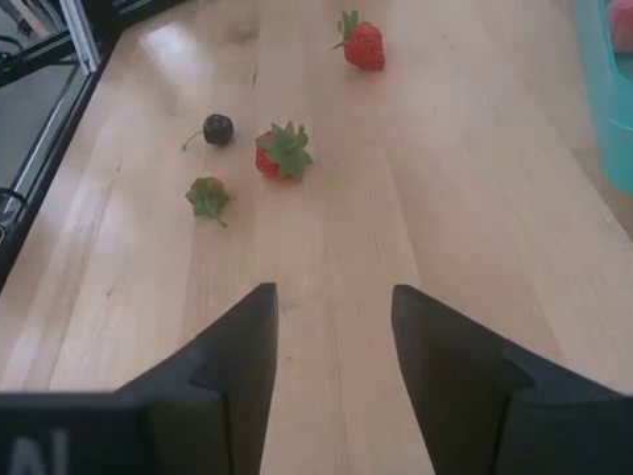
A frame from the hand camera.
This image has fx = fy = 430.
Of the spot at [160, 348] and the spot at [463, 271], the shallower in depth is the spot at [463, 271].
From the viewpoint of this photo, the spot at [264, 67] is 401 mm away.
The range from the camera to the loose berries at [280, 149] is 277 mm.
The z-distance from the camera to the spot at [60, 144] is 456 mm.
